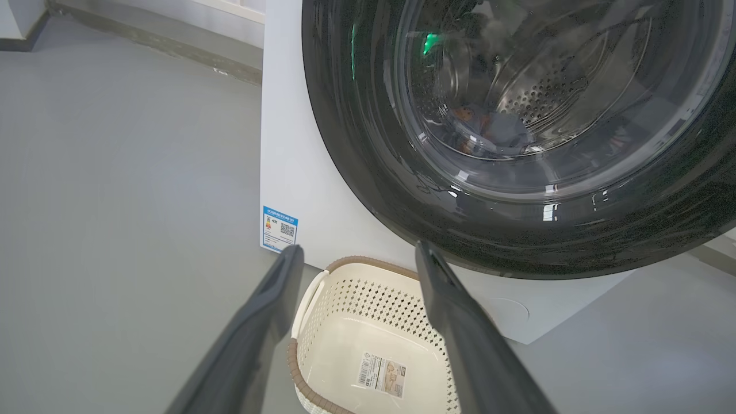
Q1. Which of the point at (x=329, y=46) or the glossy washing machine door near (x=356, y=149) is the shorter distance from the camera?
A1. the point at (x=329, y=46)

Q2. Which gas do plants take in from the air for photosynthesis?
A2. Carbon dioxide

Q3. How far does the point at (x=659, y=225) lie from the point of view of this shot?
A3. about 28.5 cm

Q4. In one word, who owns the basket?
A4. Unknown, as the photo can't show who owns it.

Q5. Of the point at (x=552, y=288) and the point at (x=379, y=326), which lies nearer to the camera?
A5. the point at (x=552, y=288)

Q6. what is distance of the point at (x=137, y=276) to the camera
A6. about 47.0 cm

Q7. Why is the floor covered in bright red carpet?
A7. The floor isn't covered in red carpet; it's a smooth grey surface.

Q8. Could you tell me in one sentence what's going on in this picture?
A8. A two-fingered gripper is held above a cream-coloured perforated basket on a grey floor, in front of a white front-loading washing machine with a dark round door.

